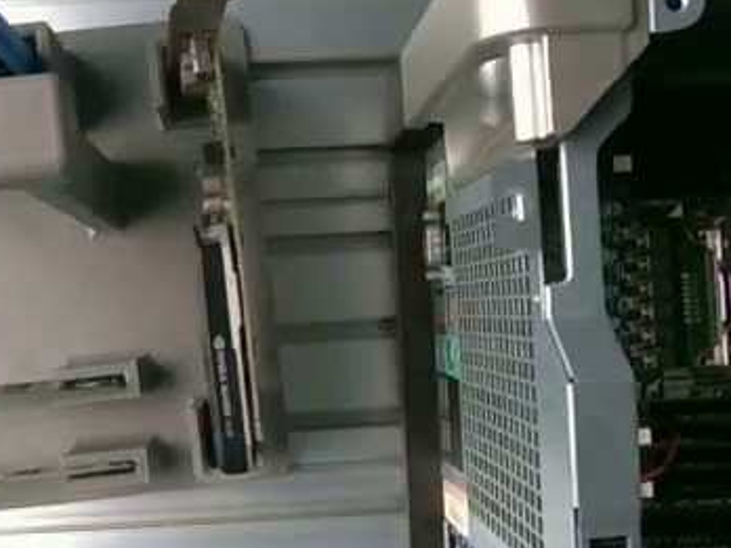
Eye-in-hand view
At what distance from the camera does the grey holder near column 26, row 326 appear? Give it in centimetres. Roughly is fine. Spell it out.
thirty-five centimetres
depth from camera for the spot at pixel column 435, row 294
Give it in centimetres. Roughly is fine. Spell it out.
thirty-six centimetres
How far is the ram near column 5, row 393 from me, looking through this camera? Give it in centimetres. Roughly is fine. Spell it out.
thirty-four centimetres
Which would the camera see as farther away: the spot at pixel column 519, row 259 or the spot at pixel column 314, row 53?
the spot at pixel column 314, row 53
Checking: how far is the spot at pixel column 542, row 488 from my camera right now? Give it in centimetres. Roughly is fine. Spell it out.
twenty-three centimetres
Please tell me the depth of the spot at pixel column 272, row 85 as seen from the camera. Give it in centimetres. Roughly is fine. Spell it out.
thirty-eight centimetres
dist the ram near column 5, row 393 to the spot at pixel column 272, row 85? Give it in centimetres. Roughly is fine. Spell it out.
eighteen centimetres
